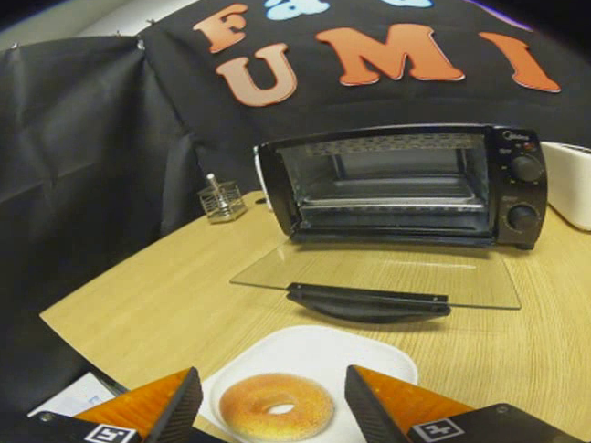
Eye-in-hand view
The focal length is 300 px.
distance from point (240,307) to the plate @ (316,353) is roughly 6 inches
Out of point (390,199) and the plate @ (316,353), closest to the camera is the plate @ (316,353).
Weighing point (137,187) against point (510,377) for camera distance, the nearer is point (510,377).
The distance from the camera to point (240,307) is 14 inches.
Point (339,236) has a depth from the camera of 16 inches.
